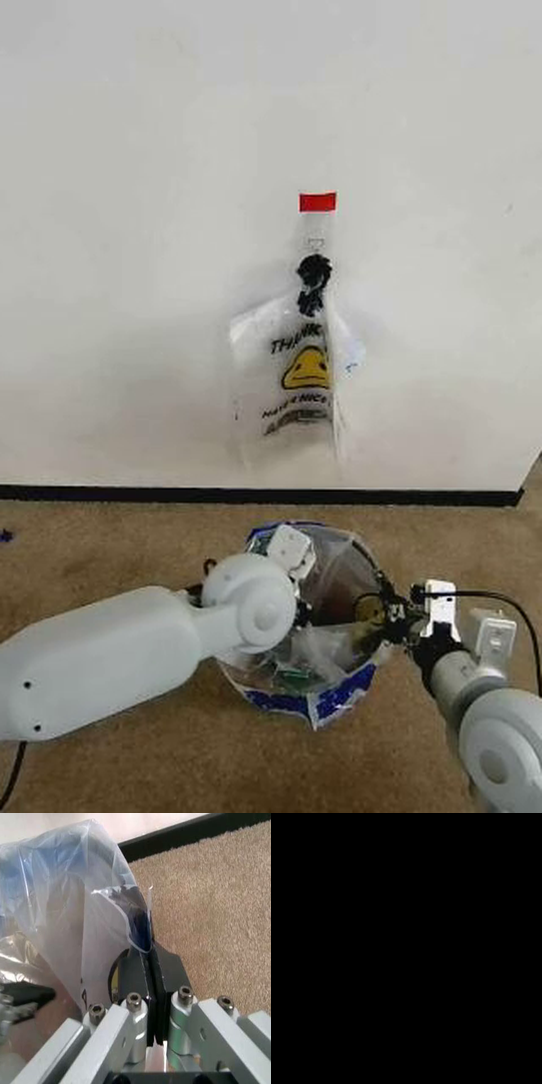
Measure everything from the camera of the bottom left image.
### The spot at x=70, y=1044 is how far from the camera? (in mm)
69 millimeters.

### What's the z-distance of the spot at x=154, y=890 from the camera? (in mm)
465 millimeters.

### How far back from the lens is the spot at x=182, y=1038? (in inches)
3.6 inches.

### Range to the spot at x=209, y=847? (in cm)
46.1 centimeters.

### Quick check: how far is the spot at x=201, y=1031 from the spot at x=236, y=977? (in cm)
31.2 centimeters.

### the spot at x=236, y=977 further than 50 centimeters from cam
No.

